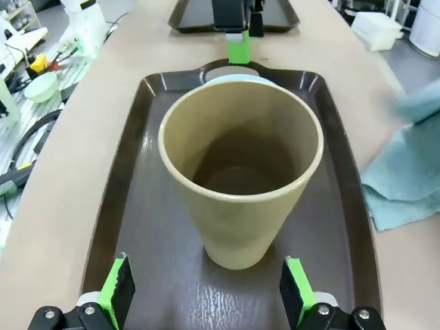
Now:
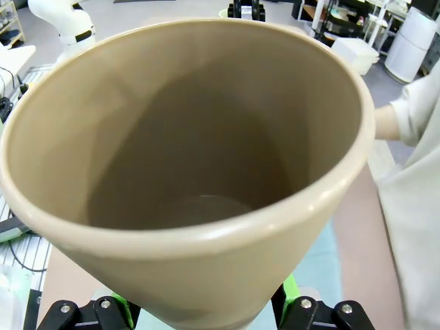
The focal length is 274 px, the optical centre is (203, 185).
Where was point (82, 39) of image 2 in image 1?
[88, 6]
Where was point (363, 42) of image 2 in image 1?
[385, 16]
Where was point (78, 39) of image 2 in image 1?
[83, 7]
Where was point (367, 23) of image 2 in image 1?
out of view
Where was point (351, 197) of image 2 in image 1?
[374, 116]
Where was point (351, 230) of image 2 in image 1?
[378, 150]
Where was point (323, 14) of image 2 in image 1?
out of view
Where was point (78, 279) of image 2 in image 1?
[46, 209]
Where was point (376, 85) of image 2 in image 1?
[403, 59]
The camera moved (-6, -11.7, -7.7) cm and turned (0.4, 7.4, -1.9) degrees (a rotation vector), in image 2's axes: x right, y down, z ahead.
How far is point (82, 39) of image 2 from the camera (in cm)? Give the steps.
In image 1: (88, 6)
Lens distortion: too large to triangulate
Depth by eye ≈ 70.9 cm
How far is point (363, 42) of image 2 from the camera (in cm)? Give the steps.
In image 1: (385, 16)
Lens distortion: too large to triangulate
Depth by eye ≈ 214.0 cm
